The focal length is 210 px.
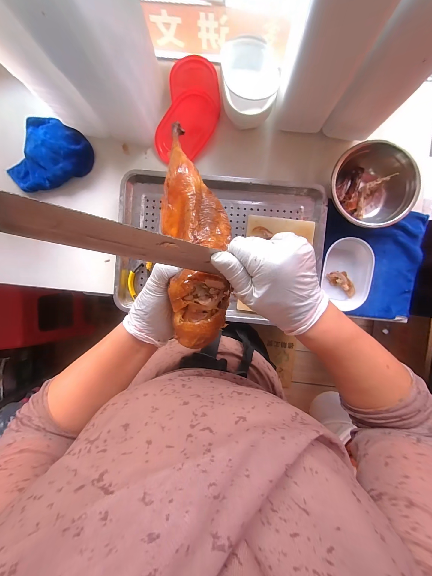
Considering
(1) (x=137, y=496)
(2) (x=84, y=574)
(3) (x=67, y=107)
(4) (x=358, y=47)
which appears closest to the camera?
(2) (x=84, y=574)

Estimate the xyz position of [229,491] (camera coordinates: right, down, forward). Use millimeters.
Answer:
(9, 143, 150)

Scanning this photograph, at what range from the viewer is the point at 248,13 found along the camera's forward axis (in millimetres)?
435

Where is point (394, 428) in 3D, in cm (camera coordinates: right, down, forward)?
(19.5, 15.3, 23.3)

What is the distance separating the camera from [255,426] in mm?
201

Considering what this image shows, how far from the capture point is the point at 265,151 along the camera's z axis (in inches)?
21.39

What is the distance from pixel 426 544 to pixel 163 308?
28.9 centimetres

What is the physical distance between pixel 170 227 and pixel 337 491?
310 millimetres

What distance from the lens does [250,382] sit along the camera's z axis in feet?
1.05

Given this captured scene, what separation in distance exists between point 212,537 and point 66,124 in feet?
2.51

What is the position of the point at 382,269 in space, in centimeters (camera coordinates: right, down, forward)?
(42.3, -4.7, 54.3)

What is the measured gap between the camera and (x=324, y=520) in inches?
6.03

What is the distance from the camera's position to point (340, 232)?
0.51 meters

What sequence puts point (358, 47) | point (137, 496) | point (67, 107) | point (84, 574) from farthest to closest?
point (67, 107)
point (358, 47)
point (137, 496)
point (84, 574)

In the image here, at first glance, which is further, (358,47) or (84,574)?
(358,47)

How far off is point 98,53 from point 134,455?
1.759 ft

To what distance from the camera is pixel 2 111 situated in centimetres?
56.1

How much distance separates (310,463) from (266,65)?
2.411 feet

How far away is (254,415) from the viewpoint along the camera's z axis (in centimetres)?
21.4

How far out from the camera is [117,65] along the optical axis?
0.35 m

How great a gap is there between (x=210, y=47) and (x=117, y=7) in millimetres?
278

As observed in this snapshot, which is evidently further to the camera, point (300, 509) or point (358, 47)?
point (358, 47)
